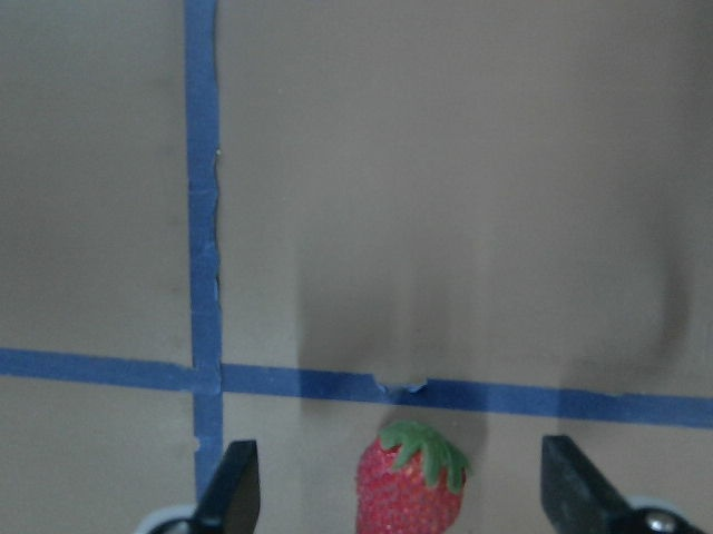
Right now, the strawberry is 2.1 cm from the gripper tips.
